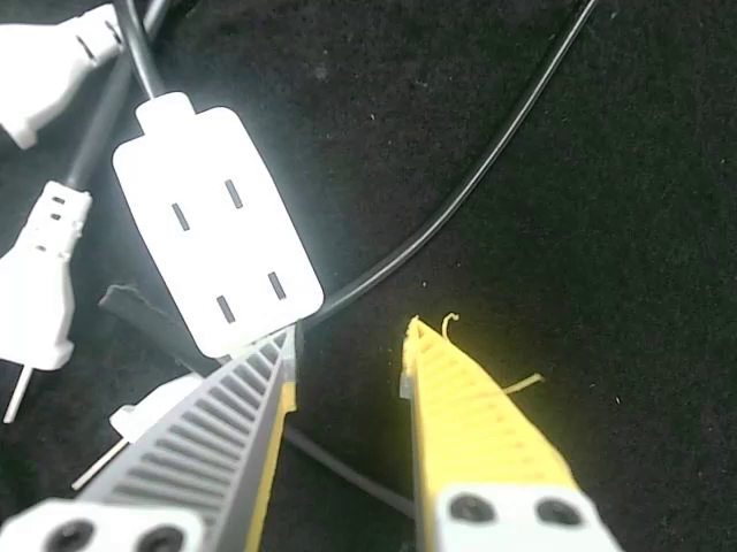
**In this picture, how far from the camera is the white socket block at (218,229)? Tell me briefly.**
The z-distance from the camera to the white socket block at (218,229) is 110 mm.

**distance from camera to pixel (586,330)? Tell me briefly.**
In camera coordinates, pixel (586,330) has a depth of 153 mm.

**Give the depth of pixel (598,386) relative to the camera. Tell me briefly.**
The camera is separated from pixel (598,386) by 154 mm.

